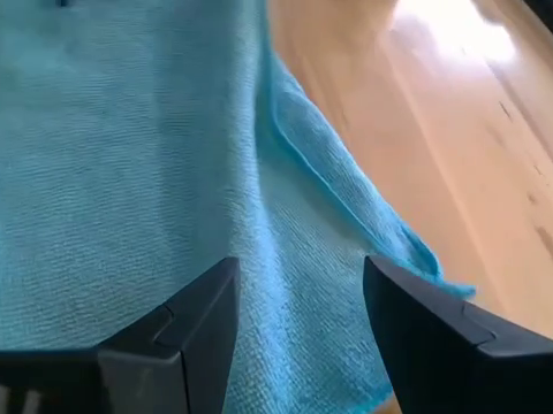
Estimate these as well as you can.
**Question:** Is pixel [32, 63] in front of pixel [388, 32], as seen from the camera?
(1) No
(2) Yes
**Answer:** 2

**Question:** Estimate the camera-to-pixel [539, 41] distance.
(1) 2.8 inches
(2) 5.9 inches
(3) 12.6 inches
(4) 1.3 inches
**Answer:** 3

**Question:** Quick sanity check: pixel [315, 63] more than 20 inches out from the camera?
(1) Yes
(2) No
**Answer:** 2

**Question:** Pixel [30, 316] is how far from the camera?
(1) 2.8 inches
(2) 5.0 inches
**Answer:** 2

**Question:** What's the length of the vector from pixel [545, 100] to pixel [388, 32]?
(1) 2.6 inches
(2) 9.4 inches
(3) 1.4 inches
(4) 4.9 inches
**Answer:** 4

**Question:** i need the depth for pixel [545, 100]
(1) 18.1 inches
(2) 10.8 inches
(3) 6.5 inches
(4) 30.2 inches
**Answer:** 2

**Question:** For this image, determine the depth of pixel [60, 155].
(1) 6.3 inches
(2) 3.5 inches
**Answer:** 1

